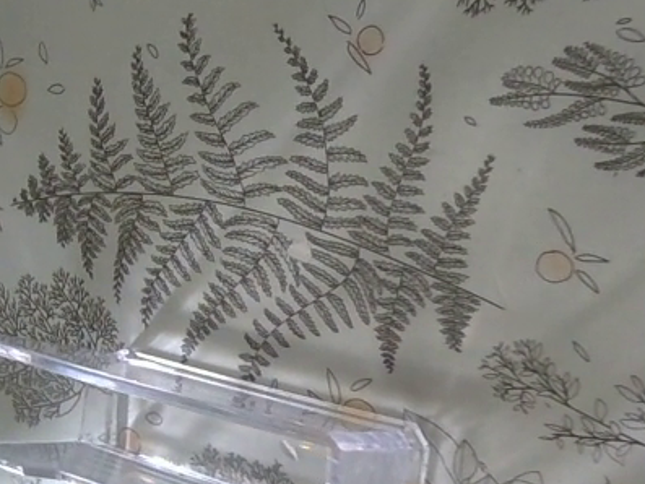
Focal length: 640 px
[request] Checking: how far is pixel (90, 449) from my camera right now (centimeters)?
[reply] 21.4 centimeters
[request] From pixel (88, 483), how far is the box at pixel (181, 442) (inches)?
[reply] 1.3 inches
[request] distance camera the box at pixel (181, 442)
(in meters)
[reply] 0.199 meters
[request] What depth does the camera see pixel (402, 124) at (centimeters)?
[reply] 16.3 centimeters
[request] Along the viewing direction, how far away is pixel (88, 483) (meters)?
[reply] 0.203 meters
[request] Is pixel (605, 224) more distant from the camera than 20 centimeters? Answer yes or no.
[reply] no
